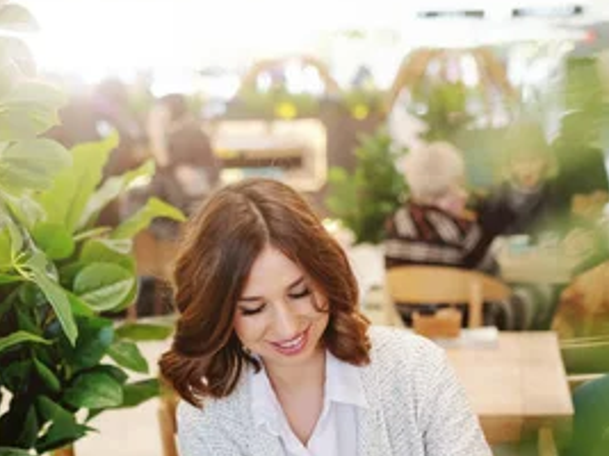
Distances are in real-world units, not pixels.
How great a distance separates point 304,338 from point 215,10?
23.2 ft

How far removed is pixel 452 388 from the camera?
7.67 feet

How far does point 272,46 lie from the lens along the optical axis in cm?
875

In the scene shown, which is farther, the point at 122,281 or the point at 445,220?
the point at 445,220

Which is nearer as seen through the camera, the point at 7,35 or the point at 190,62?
the point at 7,35

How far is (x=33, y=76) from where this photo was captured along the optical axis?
5.64 feet

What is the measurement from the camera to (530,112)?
0.29 metres

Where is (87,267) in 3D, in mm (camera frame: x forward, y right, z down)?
(2441, -382, 71)

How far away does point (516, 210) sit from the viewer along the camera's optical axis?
11.3 inches

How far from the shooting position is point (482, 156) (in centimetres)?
35

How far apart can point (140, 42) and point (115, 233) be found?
21.8ft

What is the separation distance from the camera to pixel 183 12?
9202mm

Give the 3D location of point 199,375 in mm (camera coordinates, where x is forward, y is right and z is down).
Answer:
(2277, -174, 245)

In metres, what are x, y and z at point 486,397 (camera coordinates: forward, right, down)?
(3.53, 0.48, 0.44)

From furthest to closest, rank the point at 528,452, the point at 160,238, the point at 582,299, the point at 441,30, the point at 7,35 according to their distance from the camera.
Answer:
the point at 160,238, the point at 528,452, the point at 7,35, the point at 441,30, the point at 582,299

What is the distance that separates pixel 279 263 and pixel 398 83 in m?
1.67

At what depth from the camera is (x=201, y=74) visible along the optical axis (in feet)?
28.7

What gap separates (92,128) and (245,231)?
6.41m

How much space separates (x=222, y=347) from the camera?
228 cm

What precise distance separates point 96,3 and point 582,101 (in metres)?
9.31

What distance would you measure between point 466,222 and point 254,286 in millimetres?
2680

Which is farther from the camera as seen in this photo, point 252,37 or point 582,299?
point 252,37

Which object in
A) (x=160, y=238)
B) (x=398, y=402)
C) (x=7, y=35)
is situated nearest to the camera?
(x=7, y=35)
